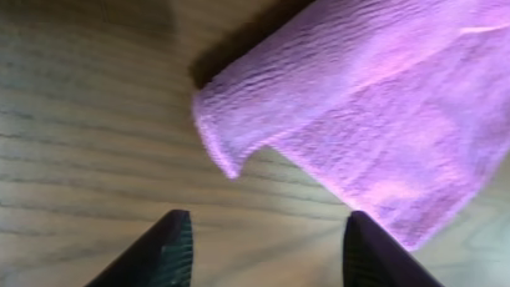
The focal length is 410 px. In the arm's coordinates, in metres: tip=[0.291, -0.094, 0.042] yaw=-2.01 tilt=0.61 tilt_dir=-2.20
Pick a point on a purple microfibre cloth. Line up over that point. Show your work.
Purple microfibre cloth: at (392, 89)
Spot straight below the gripper: (168, 116)
Gap right in the picture ≈ 0.109 m
Gap up in the picture ≈ -0.024 m, after correcting for the viewing angle (in raw pixels, the point is above the landing spot)
Picture right, in the arm's axes = (cos(yaw), sin(yaw)) = (cos(-2.01), sin(-2.01)) = (-0.425, -0.905)
Picture up, in the arm's axes = (-sin(yaw), cos(yaw)) = (0.905, -0.425)
Move = gap right × picture right + gap up × picture up = 0.109 × (-0.425, -0.905) + (-0.024) × (0.905, -0.425) = (-0.068, -0.088) m
Goal = tip + move = (0.291, -0.094) + (-0.068, -0.088) = (0.223, -0.182) m
Length of the move = √((-0.068)² + (-0.088)²) = 0.111 m
Lined up to begin with (within 0.02 m)? 0.111 ≥ 0.02, so no
